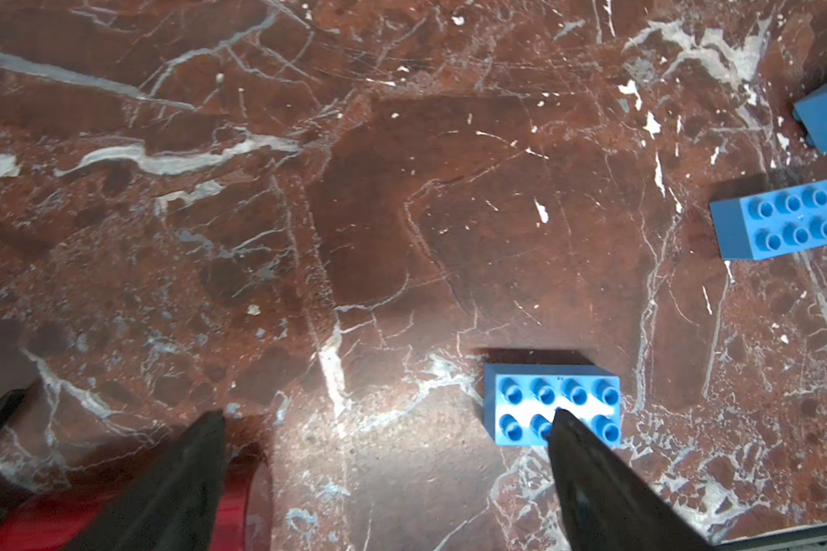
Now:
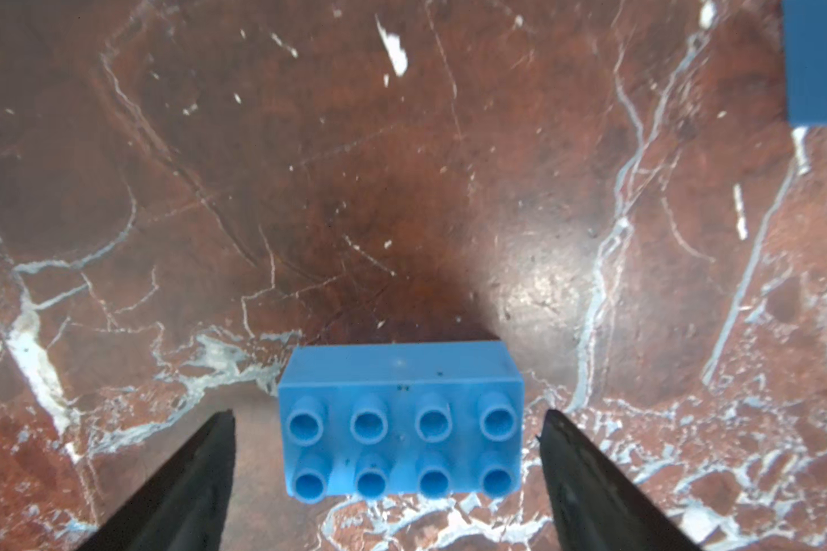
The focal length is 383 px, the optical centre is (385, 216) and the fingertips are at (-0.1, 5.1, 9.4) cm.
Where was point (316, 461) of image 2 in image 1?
[518, 416]
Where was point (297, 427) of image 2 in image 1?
[507, 394]
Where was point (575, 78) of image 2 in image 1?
[624, 231]
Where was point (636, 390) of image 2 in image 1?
[668, 400]
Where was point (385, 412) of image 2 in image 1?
[555, 388]
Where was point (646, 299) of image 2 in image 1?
[668, 344]
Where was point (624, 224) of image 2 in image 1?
[653, 303]
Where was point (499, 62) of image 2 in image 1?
[589, 221]
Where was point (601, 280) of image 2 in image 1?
[644, 332]
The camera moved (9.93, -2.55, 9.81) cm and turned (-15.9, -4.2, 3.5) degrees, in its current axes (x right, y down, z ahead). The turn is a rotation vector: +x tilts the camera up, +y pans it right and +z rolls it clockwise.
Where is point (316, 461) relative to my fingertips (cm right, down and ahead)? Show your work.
Match in image 1: (518, 416)
Lens distortion: small
Without the rotation = (518, 416) rotated by (15.9, 4.2, -3.5) degrees = (544, 290)
Shift in x = 544 - 316 = 228 px
Pixels from centre = 544 - 385 = 159 px
Depth = (focal length × move right - pixels from centre × move ahead) / shift = (383 × 9.93 - 159 × 9.81) / 228 = (3803.19 - 1559.79) / 228 = 2243.4 / 228 = 9.8 cm
Right of the camera ≈ -1.8 cm
Down from the camera ≈ 5.9 cm
Offset = (right, down, depth) - fingertips = (-1.8, 5.9, 9.8) - (-0.1, 5.1, 9.4) = (-1.7, 0.8, 0.4) cm
Between the fingers? yes
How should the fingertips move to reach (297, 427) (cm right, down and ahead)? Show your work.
Match in image 1: (507, 394)
Lens distortion: small
Without the rotation = (507, 394) rotated by (15.9, 4.2, -3.5) degrees = (535, 272)
Shift in x = 535 - 297 = 238 px
Pixels from centre = 535 - 385 = 150 px
Depth = (focal length × move right - pixels from centre × move ahead) / shift = (383 × 9.93 - 150 × 9.81) / 238 = (3803.19 - 1471.5) / 238 = 2331.69 / 238 = 9.8 cm
Right of the camera ≈ -2.3 cm
Down from the camera ≈ 5.0 cm
Offset = (right, down, depth) - fingertips = (-2.3, 5.0, 9.8) - (-0.1, 5.1, 9.4) = (-2.2, -0.1, 0.4) cm
Between the fingers? maybe
